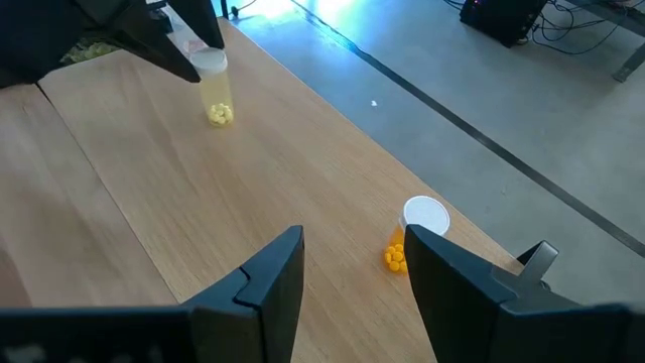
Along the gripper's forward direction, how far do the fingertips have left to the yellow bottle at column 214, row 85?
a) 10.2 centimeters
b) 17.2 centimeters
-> b)
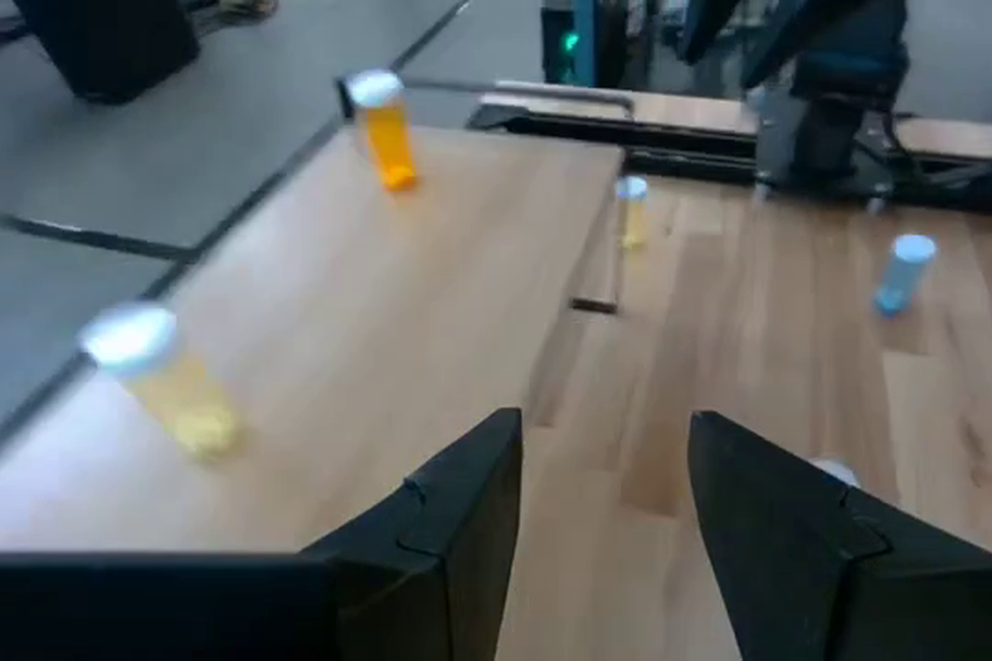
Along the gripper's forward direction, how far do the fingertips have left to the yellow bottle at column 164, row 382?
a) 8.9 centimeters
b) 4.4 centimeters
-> a)
